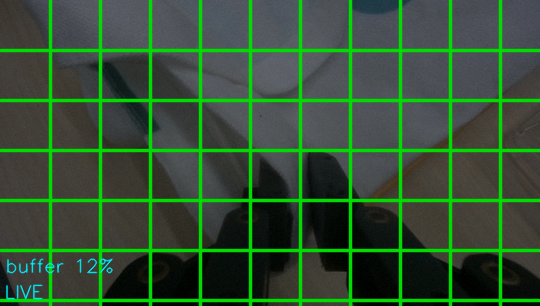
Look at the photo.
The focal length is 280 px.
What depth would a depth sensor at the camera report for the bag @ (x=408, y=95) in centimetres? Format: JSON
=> {"answer_cm": 16.4}
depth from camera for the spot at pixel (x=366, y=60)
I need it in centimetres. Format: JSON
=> {"answer_cm": 16.7}
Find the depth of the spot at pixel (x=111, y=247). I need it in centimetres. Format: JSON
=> {"answer_cm": 12.8}
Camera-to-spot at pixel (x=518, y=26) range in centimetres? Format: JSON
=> {"answer_cm": 17.4}
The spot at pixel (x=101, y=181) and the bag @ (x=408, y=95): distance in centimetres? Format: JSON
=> {"answer_cm": 17.5}
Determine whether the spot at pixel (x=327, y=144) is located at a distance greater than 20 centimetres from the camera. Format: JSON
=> {"answer": false}
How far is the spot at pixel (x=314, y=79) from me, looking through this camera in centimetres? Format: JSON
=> {"answer_cm": 16.2}
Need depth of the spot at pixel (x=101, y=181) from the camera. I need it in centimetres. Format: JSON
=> {"answer_cm": 13.6}
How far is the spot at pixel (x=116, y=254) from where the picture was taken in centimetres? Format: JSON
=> {"answer_cm": 12.7}
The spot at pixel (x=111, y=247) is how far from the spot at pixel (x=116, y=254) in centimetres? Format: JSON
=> {"answer_cm": 0.4}
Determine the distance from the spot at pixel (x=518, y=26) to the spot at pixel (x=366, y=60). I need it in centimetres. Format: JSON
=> {"answer_cm": 10.2}
